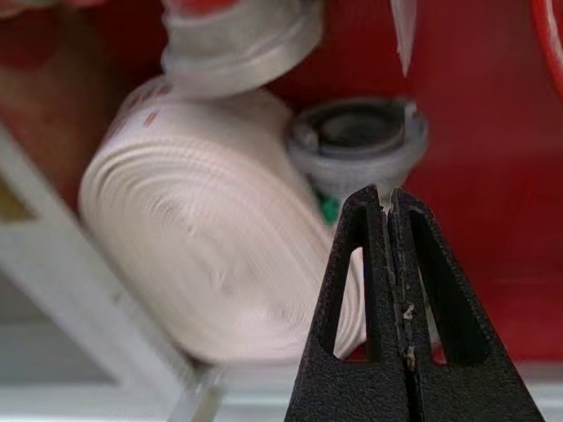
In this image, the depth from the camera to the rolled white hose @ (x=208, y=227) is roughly 0.43 metres.
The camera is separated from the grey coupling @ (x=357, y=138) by 0.39 metres.
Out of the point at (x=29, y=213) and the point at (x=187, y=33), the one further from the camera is the point at (x=29, y=213).
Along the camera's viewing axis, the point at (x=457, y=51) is 0.40 metres out.
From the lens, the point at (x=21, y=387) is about 0.62 metres away.
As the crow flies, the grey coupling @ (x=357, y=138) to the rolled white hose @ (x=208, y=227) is 0.14 metres.
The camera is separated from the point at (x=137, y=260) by 0.45 metres.
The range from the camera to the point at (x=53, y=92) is 0.42 metres.
